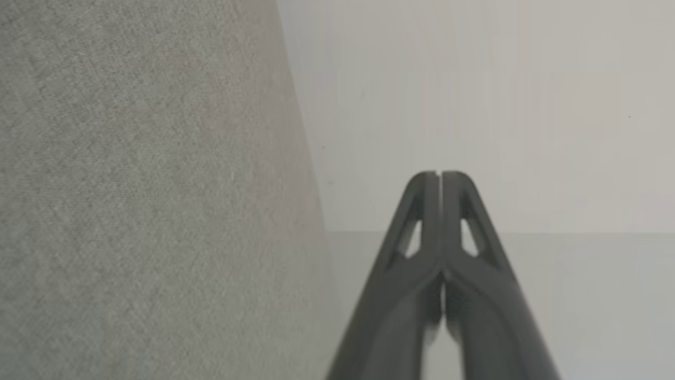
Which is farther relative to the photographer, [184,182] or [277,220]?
[277,220]

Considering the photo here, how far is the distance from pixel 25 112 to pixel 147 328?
107mm

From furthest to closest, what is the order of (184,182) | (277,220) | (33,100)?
(277,220), (184,182), (33,100)

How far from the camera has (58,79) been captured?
18.5 cm

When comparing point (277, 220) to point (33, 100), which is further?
point (277, 220)

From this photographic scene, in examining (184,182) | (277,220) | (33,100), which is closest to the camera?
(33,100)

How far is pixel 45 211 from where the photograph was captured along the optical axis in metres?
0.186

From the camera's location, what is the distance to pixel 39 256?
18.7 cm

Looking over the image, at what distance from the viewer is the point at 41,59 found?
17.8cm

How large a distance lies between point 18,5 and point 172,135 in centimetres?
9.0

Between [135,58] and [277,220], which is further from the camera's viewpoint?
[277,220]

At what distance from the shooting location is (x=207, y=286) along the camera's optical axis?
29.2 cm

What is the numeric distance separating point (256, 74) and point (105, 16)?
14.4cm

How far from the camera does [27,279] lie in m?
0.184

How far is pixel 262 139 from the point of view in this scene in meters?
0.356

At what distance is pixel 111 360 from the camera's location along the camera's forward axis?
225 millimetres

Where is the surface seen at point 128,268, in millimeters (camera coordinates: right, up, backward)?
(-79, -28, -229)

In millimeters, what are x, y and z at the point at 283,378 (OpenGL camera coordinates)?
(-36, -131, -416)

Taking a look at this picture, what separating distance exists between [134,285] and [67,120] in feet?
0.244

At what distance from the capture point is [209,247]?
29.1 cm

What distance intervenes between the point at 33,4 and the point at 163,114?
77 millimetres

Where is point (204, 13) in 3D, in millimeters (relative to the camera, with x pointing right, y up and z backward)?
(-67, 89, -272)

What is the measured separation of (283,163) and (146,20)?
0.182 m
